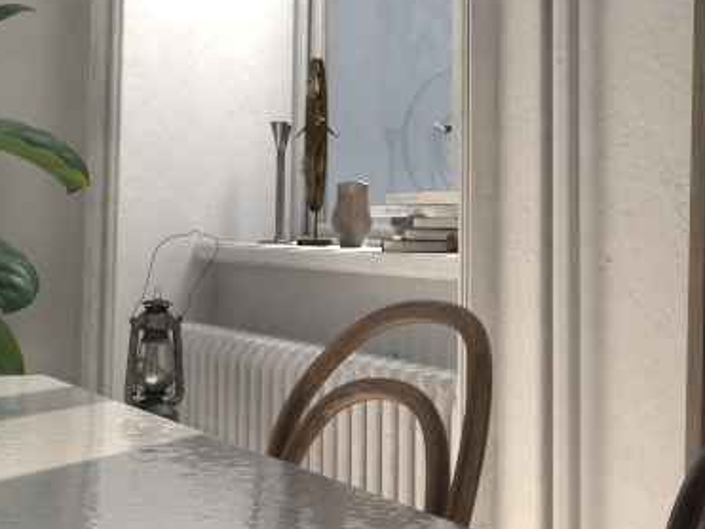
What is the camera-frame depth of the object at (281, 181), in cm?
410.1
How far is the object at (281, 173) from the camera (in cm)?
397.1
